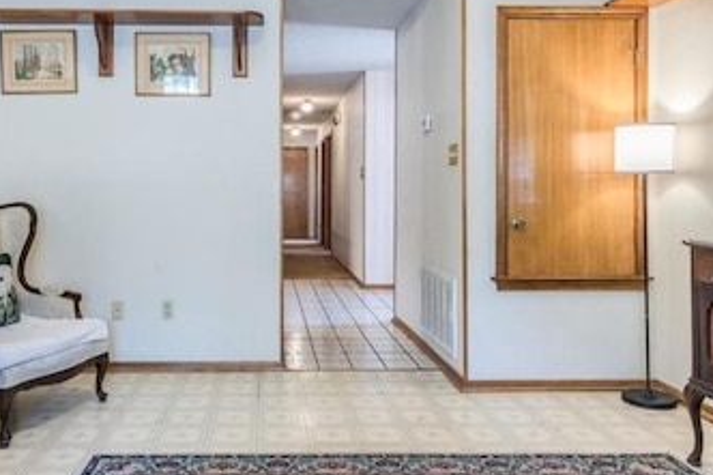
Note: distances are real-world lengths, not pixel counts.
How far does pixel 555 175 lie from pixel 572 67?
0.58 metres

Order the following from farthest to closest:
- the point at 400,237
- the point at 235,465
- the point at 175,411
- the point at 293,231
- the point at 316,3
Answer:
1. the point at 293,231
2. the point at 400,237
3. the point at 316,3
4. the point at 175,411
5. the point at 235,465

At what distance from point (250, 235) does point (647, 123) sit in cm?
219

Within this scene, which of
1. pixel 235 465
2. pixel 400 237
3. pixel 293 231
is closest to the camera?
pixel 235 465

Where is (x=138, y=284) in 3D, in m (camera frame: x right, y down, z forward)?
(-1.31, 0.28, 3.78)

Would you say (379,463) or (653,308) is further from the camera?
(653,308)

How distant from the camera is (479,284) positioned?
12.0 ft

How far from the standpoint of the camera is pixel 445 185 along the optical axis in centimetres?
401

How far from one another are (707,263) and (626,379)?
125 centimetres

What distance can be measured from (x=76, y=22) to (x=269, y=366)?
91.2 inches

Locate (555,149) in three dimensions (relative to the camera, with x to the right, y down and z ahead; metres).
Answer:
(1.03, -0.48, 3.60)

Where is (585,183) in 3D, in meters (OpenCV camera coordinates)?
(1.19, -0.30, 3.63)

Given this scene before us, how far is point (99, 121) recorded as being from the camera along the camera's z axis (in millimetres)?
3656

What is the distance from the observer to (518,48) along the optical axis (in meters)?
3.54

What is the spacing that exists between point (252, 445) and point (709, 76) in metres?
2.67

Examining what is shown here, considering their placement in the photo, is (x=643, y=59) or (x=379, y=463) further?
(x=643, y=59)

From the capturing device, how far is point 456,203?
3.80 meters

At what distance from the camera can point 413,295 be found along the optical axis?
16.0 ft

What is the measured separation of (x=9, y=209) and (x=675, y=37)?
11.8ft

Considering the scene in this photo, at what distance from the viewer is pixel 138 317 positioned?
380cm

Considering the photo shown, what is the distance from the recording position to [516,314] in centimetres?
369

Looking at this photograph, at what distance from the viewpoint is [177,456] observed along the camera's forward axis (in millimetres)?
2606
